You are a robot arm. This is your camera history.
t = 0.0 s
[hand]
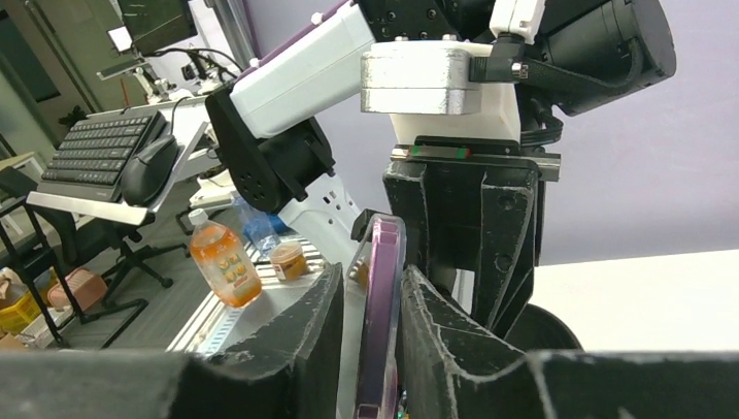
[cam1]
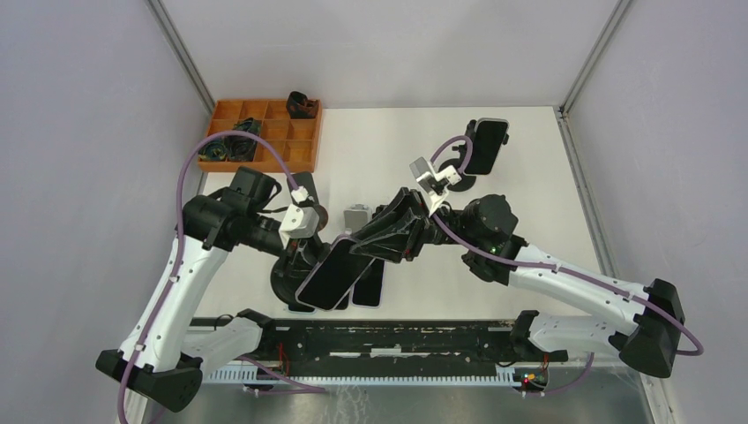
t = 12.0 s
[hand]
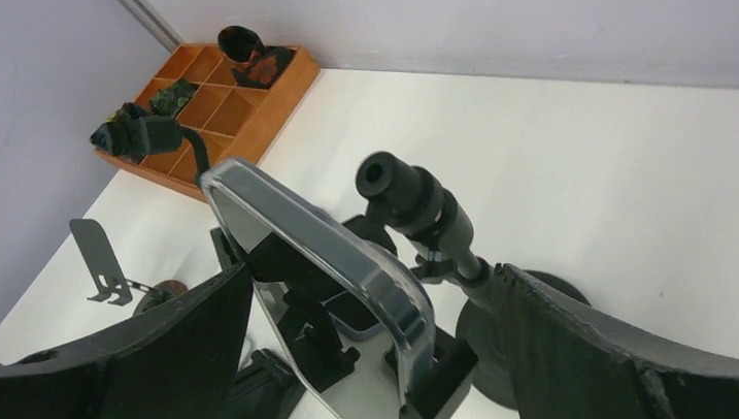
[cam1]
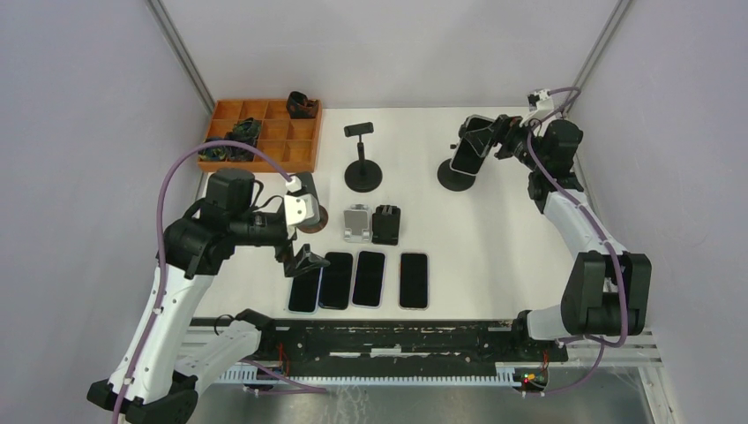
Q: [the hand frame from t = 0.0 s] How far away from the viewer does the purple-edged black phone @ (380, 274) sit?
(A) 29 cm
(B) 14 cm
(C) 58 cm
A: (B) 14 cm
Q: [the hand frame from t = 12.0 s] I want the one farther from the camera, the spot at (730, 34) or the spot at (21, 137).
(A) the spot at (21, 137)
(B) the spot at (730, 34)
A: (A) the spot at (21, 137)
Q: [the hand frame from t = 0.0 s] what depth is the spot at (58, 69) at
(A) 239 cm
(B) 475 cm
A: (B) 475 cm
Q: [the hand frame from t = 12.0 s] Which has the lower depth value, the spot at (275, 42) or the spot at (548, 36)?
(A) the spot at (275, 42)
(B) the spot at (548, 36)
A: (B) the spot at (548, 36)
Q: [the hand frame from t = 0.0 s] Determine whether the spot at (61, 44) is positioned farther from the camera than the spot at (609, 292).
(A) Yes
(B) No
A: (A) Yes
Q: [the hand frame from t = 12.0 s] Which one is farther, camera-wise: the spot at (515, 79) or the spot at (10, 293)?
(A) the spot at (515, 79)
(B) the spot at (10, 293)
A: (B) the spot at (10, 293)
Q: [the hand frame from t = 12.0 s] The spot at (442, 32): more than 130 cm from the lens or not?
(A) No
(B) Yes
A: (A) No
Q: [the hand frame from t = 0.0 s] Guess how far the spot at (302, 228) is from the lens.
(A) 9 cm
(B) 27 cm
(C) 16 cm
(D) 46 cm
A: (D) 46 cm
